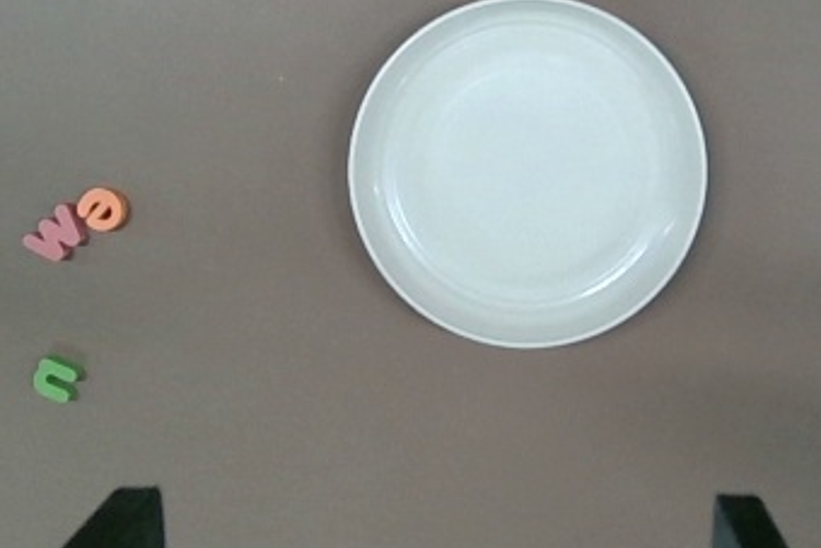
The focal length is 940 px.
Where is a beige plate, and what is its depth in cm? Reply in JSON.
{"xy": [527, 175], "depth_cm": 53.9}
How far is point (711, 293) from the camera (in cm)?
55.0
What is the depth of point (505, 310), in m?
0.55
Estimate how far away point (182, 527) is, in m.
0.58
